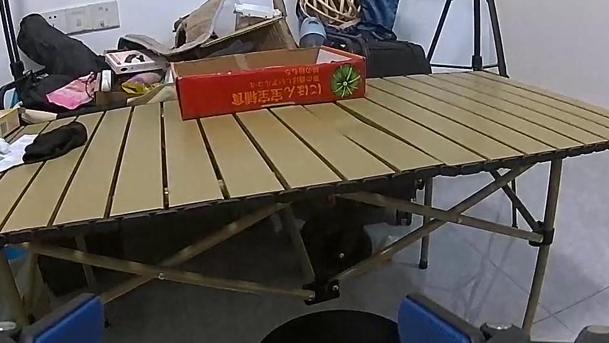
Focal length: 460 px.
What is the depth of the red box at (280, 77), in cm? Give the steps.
Real span ≈ 32.4 cm
Endpoints: (177, 90), (364, 68)
Apparent span = sqrt((364 - 177)^2 + (90 - 68)^2) = 188 px
Depth = focal length * real span / apparent span = 460 * 32.4 / 188 = 79.3 cm
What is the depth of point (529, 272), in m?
1.042
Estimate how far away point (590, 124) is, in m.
0.576
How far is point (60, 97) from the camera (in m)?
1.029
